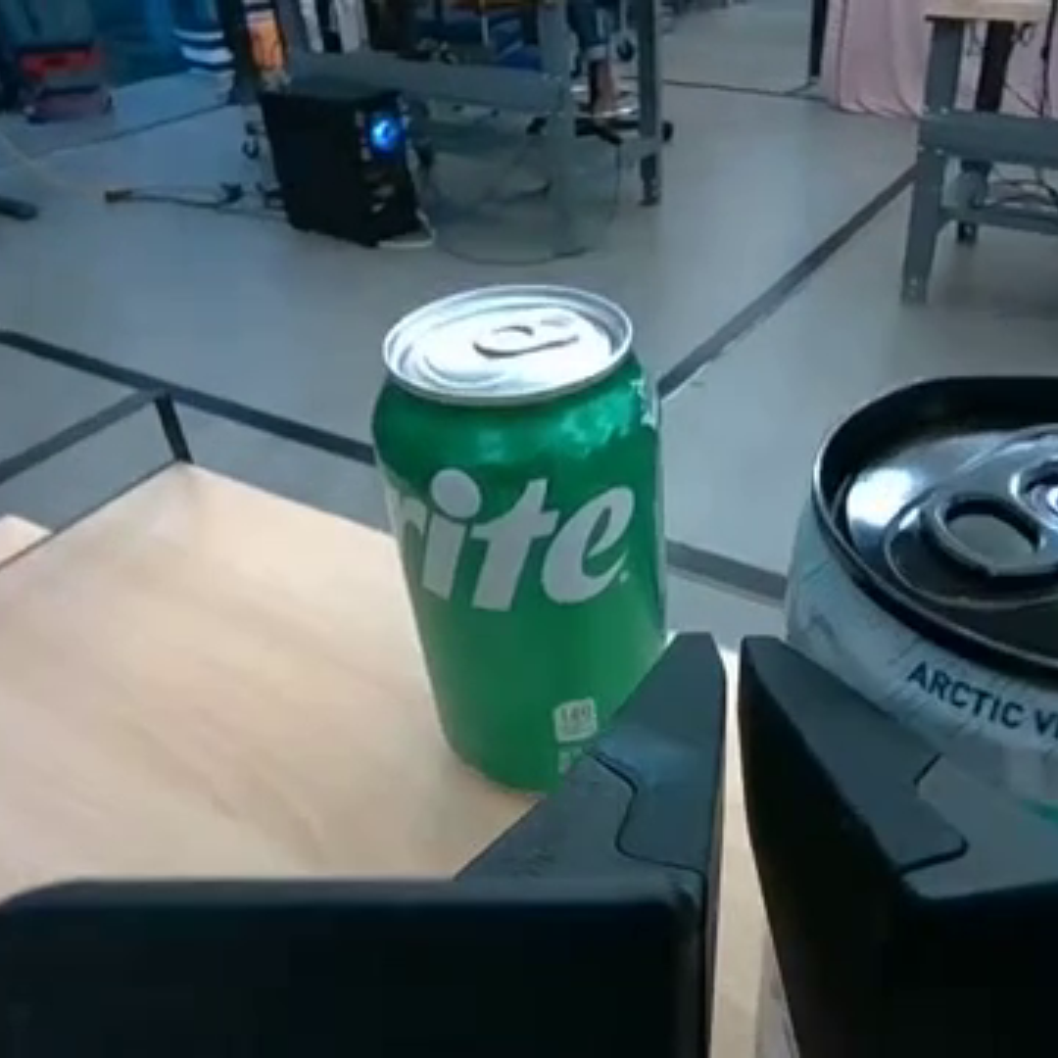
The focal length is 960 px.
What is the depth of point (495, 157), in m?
3.398
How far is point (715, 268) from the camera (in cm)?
299.3
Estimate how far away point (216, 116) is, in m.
4.436
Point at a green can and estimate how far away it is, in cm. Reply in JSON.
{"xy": [518, 401], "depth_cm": 19.0}
